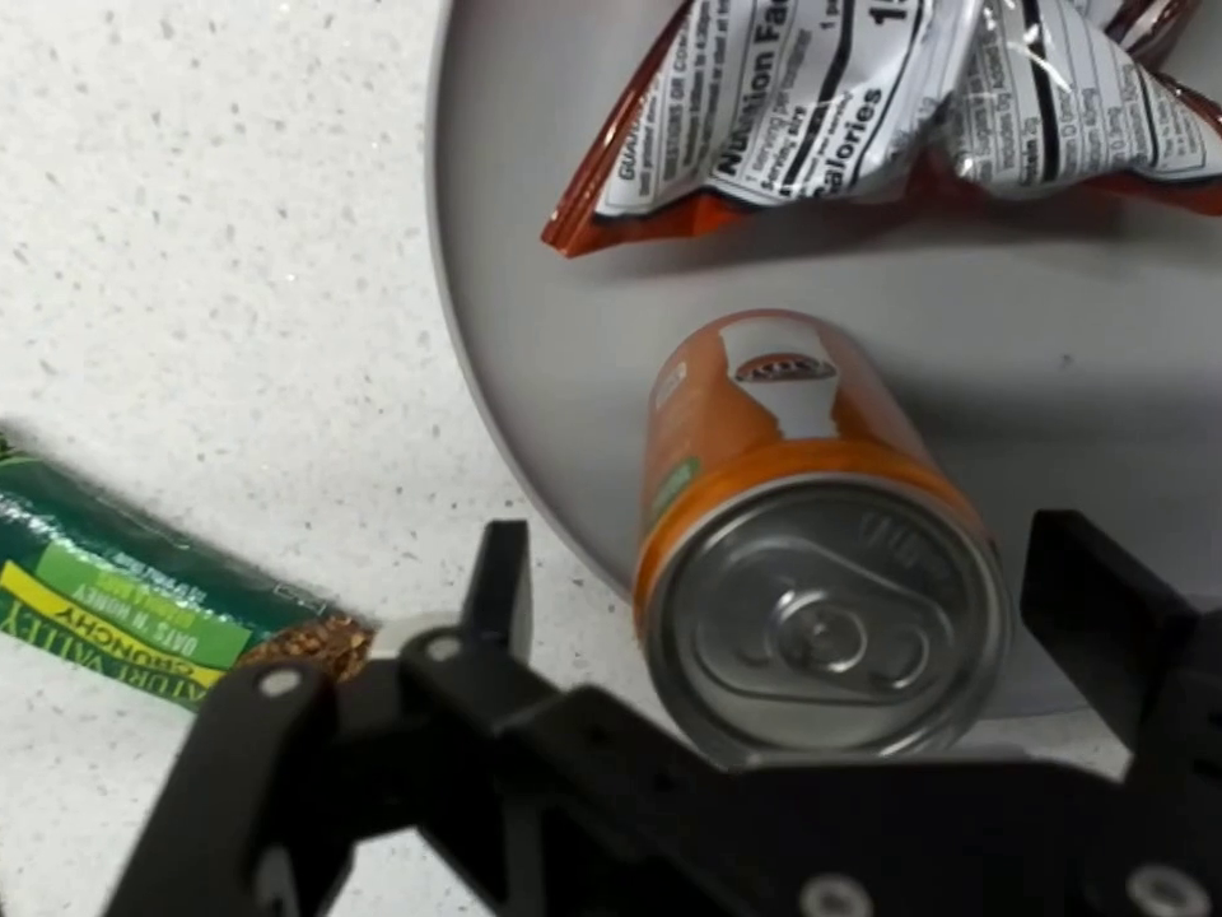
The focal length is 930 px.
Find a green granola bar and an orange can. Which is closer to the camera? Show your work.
Green granola bar: at (87, 573), depth ~ 23.1 cm
Orange can: at (814, 547), depth ~ 13.6 cm
Compare the depths: 13.6 < 23.1
Closer: orange can
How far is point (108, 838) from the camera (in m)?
0.289
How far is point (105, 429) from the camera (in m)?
0.244
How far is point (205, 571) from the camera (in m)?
0.241
